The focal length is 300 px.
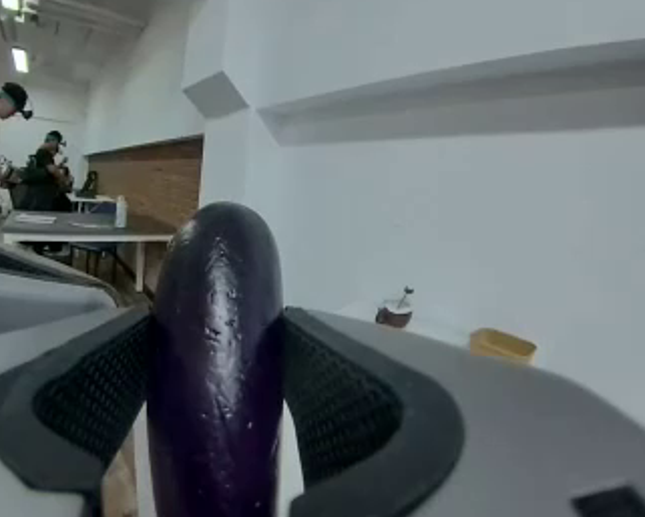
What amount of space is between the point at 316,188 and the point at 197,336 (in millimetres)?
1227

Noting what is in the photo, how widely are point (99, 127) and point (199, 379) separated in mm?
5297

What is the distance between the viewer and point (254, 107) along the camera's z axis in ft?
4.023

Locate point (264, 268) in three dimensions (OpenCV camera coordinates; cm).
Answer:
(-2.1, 0.4, 11.3)

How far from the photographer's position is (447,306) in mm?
1016

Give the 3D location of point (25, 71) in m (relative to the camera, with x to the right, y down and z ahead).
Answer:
(-5.481, -3.233, 3.076)

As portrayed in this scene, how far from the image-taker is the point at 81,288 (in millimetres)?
88

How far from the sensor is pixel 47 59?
3.050m

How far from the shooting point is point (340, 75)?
94.1cm

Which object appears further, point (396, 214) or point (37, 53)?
point (37, 53)

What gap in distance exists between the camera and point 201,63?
115.9 centimetres

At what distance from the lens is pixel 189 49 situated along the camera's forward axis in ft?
4.016

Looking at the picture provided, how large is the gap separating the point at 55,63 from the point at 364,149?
607.9 centimetres

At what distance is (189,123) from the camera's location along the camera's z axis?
1.738 metres

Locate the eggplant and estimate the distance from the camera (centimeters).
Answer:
(216, 393), 9.7 centimeters

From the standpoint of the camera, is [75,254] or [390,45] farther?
[75,254]

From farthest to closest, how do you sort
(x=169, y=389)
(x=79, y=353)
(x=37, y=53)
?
(x=37, y=53), (x=169, y=389), (x=79, y=353)

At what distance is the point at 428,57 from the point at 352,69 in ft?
0.869
